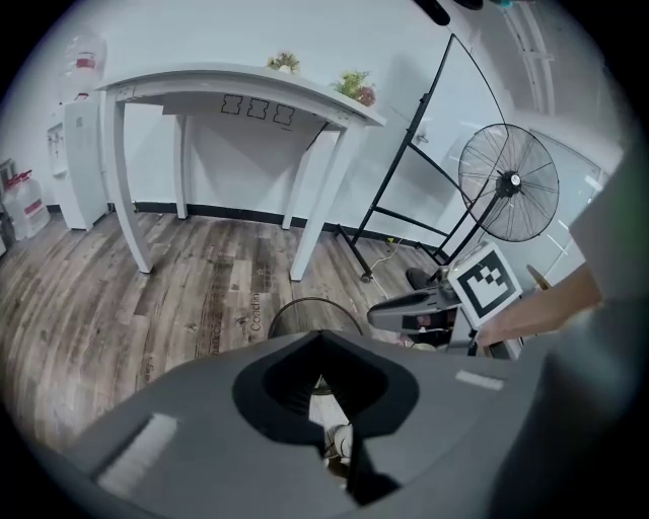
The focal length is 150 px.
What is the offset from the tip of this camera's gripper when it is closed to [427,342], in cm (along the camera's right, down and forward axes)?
(13.6, 6.4, 5.7)

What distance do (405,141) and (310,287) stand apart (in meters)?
0.972

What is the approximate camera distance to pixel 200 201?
85.1 cm

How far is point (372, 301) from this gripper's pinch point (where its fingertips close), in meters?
0.823

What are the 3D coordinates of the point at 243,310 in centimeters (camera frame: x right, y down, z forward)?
(-31.5, 22.4, 56.5)

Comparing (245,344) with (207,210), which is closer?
(245,344)

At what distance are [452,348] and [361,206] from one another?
1.251 metres

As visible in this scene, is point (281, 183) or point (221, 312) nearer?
point (221, 312)

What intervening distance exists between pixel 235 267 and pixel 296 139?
2.675 feet

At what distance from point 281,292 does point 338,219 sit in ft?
2.692

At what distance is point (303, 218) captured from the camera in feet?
3.848

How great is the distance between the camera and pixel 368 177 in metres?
1.083

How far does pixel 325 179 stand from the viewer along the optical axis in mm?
486

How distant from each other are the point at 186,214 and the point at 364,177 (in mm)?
1320

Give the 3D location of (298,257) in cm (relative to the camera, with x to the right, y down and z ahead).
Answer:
(-10.3, 1.0, 69.3)

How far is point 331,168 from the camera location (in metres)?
0.453

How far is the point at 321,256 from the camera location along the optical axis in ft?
3.342

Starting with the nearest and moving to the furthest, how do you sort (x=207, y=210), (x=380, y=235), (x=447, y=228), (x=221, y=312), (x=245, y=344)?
(x=245, y=344) < (x=221, y=312) < (x=207, y=210) < (x=380, y=235) < (x=447, y=228)

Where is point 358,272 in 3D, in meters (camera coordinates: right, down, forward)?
(0.255, 0.112, 1.023)

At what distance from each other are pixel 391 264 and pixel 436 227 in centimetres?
107.9

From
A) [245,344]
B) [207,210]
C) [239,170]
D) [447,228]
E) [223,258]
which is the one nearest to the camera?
[245,344]

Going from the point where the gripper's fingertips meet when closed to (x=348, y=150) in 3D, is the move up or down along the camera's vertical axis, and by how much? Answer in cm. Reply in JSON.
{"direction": "up", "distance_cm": 38.1}

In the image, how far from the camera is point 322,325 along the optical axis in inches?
24.94

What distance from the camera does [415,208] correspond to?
1.404 m

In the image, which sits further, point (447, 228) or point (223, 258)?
point (447, 228)

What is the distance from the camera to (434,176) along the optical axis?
3.894ft

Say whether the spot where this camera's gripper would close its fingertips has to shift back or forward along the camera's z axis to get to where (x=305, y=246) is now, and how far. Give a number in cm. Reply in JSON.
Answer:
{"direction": "forward", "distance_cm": 53.8}
